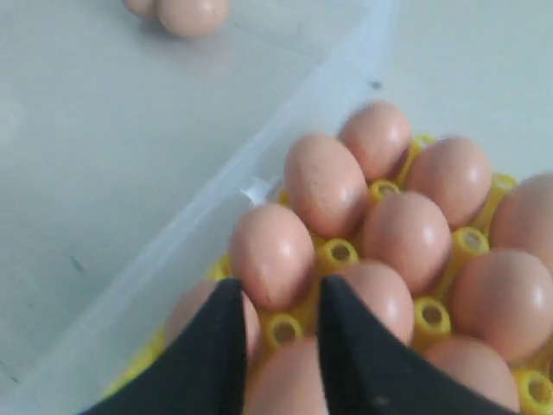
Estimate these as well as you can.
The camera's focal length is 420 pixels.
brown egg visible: Yes.
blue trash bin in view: No.
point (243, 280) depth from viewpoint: 0.192 metres.
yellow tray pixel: (336, 253)
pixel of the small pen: Not in view.
